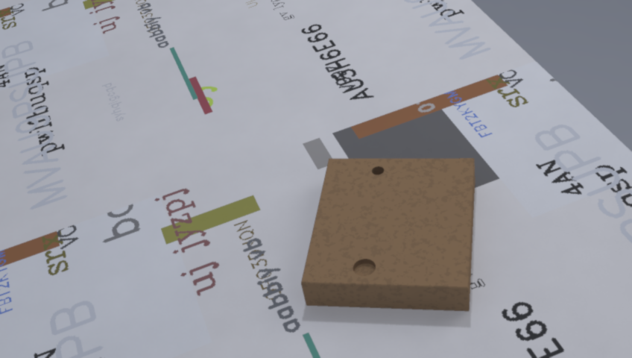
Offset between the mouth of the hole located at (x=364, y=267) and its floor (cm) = 0.4
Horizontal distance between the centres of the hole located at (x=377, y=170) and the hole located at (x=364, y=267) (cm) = 7.6
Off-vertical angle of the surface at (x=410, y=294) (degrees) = 0
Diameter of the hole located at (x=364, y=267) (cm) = 1.2
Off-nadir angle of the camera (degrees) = 48
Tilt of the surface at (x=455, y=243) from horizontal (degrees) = 0
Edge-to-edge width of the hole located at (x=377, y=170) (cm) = 0.7
